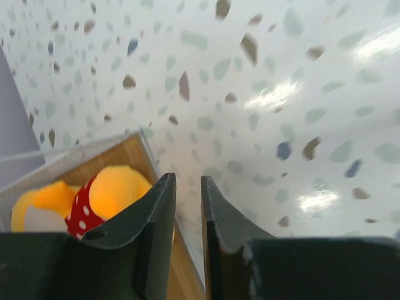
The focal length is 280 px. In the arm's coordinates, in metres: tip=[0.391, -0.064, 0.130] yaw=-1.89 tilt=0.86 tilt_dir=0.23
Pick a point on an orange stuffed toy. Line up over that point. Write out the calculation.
Orange stuffed toy: at (117, 191)
Spot straight below the gripper: (257, 148)
Error right in the picture ≈ -0.098 m
Error up in the picture ≈ -0.035 m
Picture right, in the arm's axes = (cos(yaw), sin(yaw)) = (cos(-1.89), sin(-1.89)) = (-0.314, -0.949)
Picture up, in the arm's axes = (-sin(yaw), cos(yaw)) = (0.949, -0.314)
Move = error right · picture right + error up · picture up = -0.098 · (-0.314, -0.949) + (-0.035) · (0.949, -0.314) = (-0.002, 0.104) m
New position = tip + move = (0.391, -0.064) + (-0.002, 0.104) = (0.389, 0.040) m
Distance to move = √((-0.002)² + 0.104²) = 0.104 m
Lined up already (within 0.02 m)? 0.104 ≥ 0.02, so no
